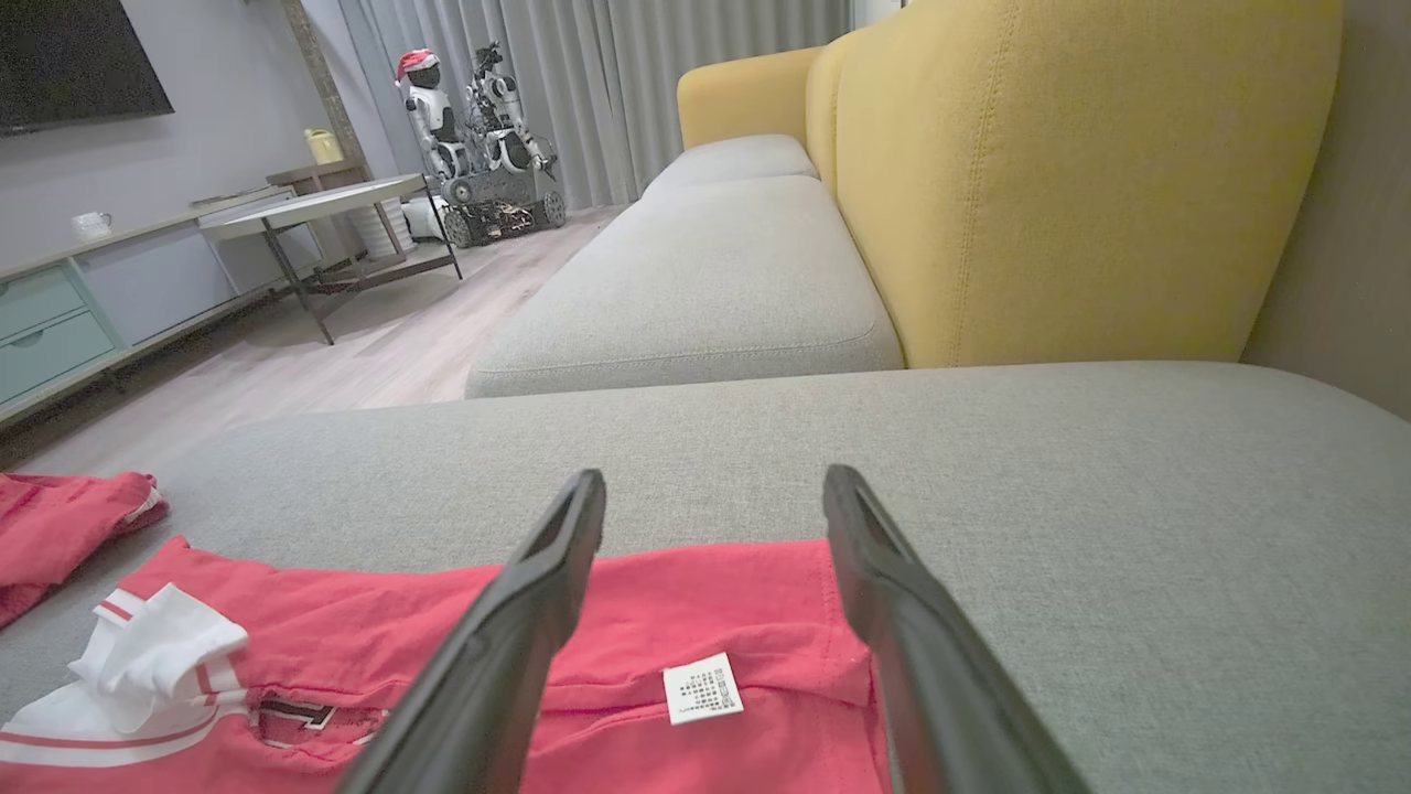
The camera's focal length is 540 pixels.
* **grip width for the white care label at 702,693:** 0.026 m
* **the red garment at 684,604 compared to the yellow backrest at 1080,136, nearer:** The red garment
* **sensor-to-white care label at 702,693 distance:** 0.205 m
